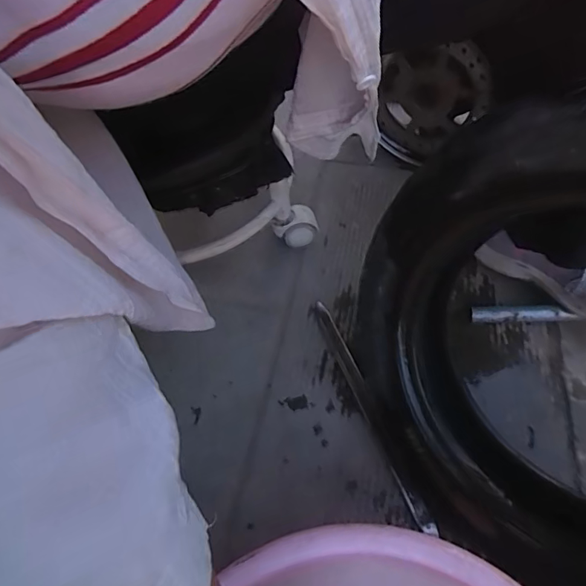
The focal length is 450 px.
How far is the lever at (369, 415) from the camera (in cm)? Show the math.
Opposite edges: (316, 303), (431, 535)
Real size ≈ 30.1 cm
Size in the image = sqrt((431 - 316)^2 + (535 - 303)^2) = 259 px
Distance = focal length * real size / size in the image = 450 * 30.1 / 259 = 52.3 cm
